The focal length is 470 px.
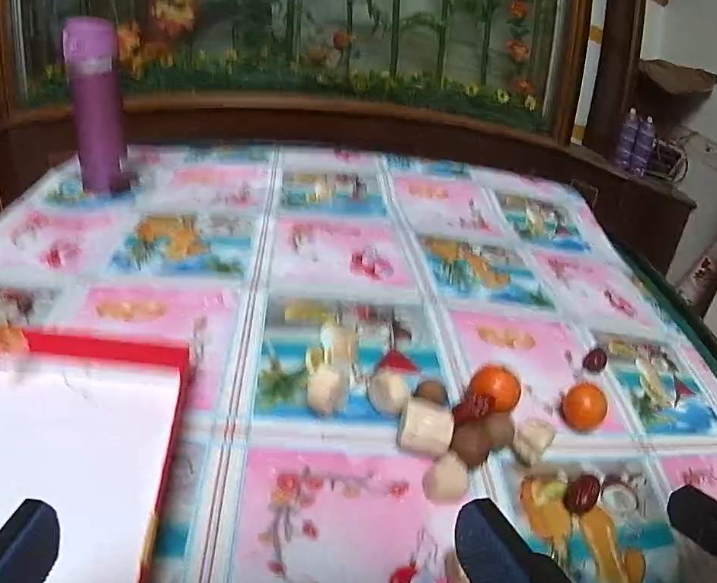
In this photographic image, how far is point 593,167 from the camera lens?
1383 mm

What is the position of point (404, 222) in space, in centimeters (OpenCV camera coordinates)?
(5.3, -7.8, 52.1)

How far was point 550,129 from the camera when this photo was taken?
1434mm

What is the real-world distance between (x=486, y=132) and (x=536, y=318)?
43.79 inches

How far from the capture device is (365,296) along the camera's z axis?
1.227 ft

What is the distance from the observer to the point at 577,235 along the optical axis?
601 mm

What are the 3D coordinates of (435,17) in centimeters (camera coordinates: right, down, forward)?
(28.1, -85.4, 127.7)

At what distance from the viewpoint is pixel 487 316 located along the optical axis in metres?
0.38

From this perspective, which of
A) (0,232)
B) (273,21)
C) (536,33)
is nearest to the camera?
(0,232)

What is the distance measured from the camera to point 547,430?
0.814 feet

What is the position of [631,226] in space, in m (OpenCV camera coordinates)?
(0.942, -0.255, 1.404)

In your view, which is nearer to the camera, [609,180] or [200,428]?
[200,428]

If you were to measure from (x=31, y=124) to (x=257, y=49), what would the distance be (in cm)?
71.4

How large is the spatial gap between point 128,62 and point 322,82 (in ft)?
1.87

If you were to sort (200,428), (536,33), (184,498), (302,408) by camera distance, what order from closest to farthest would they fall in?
(184,498) → (200,428) → (302,408) → (536,33)

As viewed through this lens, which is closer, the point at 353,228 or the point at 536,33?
the point at 353,228

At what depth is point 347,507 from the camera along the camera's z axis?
0.690 ft

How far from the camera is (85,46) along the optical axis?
406 mm

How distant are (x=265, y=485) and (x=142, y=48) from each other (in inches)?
53.10

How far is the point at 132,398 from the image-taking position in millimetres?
239

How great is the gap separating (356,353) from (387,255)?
0.493 ft

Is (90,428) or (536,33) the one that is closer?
(90,428)

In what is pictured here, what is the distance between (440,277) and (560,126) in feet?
4.25
